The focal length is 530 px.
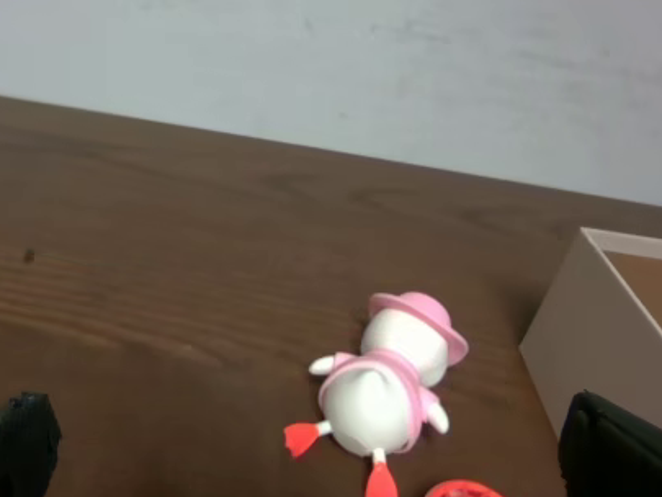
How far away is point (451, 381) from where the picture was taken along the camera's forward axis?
1.141 ft

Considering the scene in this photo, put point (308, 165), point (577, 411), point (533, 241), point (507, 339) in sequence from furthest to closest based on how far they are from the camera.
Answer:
point (308, 165) → point (533, 241) → point (507, 339) → point (577, 411)

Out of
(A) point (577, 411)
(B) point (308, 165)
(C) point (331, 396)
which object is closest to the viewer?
(A) point (577, 411)

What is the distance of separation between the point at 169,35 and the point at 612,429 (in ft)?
1.86

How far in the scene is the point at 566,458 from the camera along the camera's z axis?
0.10m

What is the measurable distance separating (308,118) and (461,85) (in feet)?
0.56

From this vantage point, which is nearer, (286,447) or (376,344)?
(286,447)

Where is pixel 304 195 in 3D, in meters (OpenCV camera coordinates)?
(-0.026, -0.052, 0.516)

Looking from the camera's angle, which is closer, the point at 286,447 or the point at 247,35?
the point at 286,447

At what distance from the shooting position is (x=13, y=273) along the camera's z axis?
350 millimetres

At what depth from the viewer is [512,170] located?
0.63 meters

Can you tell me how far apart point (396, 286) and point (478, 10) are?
0.996ft

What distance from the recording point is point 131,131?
565mm

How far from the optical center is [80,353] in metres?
0.31

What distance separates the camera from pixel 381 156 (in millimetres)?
618

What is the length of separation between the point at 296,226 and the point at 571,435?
386 mm

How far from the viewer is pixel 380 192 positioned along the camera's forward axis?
21.72 inches

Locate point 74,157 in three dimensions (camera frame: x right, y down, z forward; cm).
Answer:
(-24.8, -8.8, 49.5)

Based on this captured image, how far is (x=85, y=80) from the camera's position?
570 millimetres

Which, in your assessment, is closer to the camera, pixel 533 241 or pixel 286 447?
pixel 286 447

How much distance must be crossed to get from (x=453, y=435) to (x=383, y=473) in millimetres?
63

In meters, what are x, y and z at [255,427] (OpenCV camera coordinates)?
(-0.041, 0.097, 0.290)

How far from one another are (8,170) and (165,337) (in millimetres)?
255
